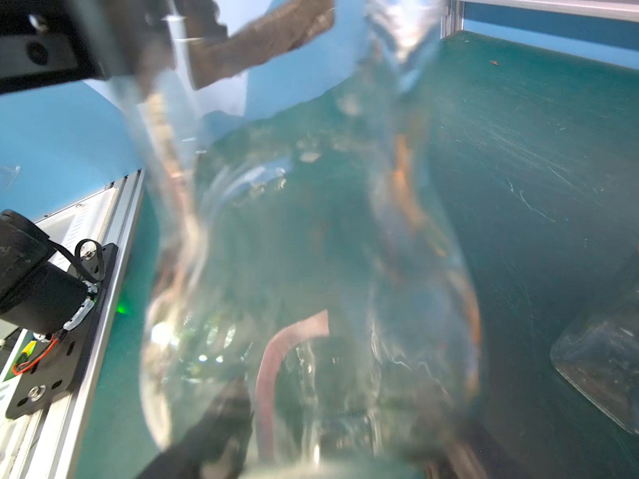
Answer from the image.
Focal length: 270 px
Checking: how far is the pink strip at column 273, row 373 from my camera right now? No need to be exact.
Answer: Approximately 9 in.
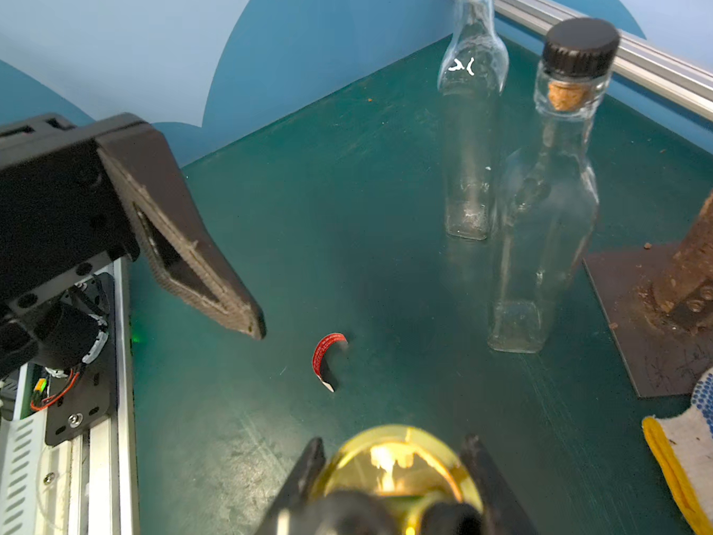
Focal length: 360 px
Checking: how far is the surface at column 643, row 436 from my camera right now? No need to be exact.
Answer: Approximately 11 in.
